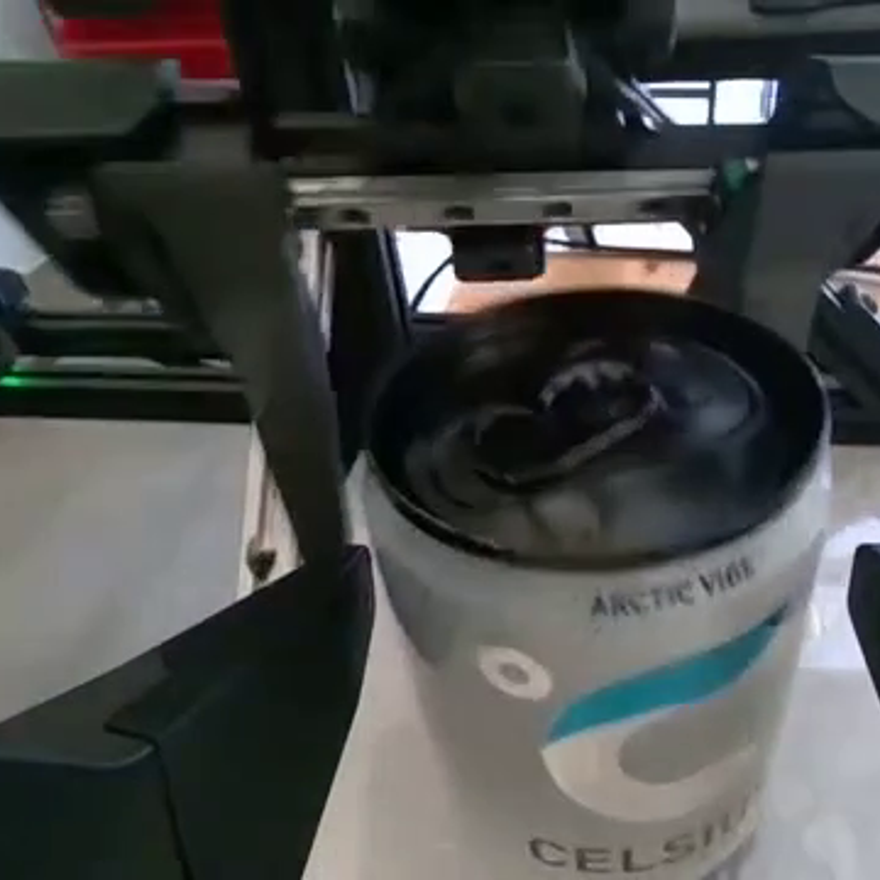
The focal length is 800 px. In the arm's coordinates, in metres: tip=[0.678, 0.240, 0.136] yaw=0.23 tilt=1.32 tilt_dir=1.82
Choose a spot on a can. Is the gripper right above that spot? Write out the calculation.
Can: pixel (600, 468)
Spot straight below the gripper: (624, 579)
Gap right in the image: about -0.003 m
Gap up in the image: about 0.005 m
Image right, in the arm's axes = (cos(yaw), sin(yaw)) = (cos(0.23), sin(0.23)) = (0.974, 0.228)
Image up, in the arm's axes = (-sin(yaw), cos(yaw)) = (-0.228, 0.974)
Move = gap right * image right + gap up * image up = -0.003 * (0.974, 0.228) + 0.005 * (-0.228, 0.974) = (-0.004, 0.004) m
Goal = tip + move = (0.678, 0.240) + (-0.004, 0.004) = (0.674, 0.244) m
Length of the move = sqrt((-0.004)^2 + 0.004^2) = 0.006 m
Lined up (within 0.02 m)? 0.006 < 0.02, so yes
